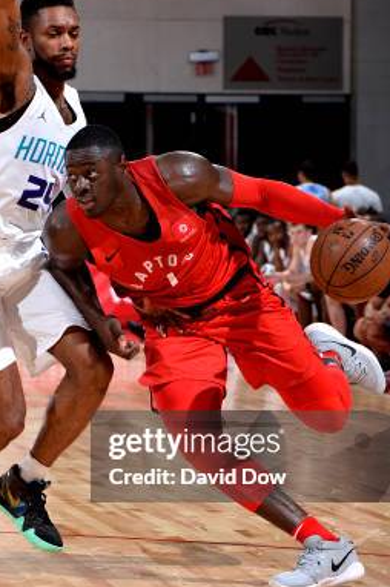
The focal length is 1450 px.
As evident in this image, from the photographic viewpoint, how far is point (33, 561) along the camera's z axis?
5.16m

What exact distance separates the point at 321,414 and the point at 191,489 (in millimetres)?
1658

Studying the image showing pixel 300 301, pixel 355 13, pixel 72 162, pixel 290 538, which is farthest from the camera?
pixel 355 13

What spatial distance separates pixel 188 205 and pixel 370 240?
681 millimetres

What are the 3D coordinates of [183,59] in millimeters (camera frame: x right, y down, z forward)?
(-158, -3198, 19796)

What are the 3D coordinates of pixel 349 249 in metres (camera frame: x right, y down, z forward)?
(0.53, -0.15, 4.98)

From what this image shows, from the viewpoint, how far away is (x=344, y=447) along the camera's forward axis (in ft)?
25.6

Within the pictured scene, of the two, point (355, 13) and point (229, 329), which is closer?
point (229, 329)

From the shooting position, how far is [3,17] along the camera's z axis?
180 inches

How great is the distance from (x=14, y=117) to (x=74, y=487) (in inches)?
91.1

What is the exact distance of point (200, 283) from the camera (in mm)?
4865

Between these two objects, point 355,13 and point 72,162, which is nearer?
point 72,162

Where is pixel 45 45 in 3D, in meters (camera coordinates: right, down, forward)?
(-0.51, -0.85, 4.95)

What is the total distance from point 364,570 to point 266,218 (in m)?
10.0

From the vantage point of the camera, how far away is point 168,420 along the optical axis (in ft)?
15.8

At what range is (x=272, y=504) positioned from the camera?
476 centimetres

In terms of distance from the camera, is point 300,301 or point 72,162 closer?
point 72,162

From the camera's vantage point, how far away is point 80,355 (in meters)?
4.98

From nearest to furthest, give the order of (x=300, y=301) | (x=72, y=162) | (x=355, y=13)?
(x=72, y=162) < (x=300, y=301) < (x=355, y=13)

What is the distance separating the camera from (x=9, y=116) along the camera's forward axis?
4791 mm

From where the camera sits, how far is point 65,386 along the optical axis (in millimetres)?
5037

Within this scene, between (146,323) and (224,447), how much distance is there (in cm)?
53

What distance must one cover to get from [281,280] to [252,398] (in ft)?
9.53
